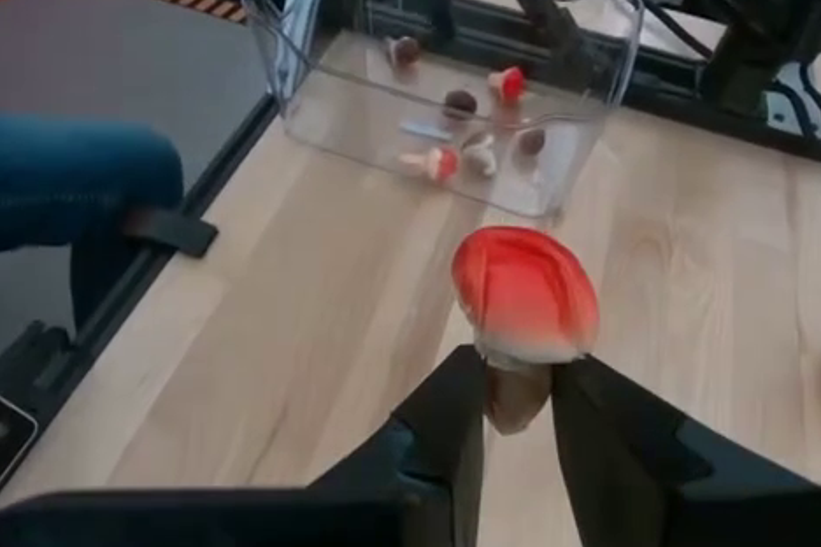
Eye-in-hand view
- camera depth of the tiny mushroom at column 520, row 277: 9 cm
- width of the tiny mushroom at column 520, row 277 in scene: 2 cm
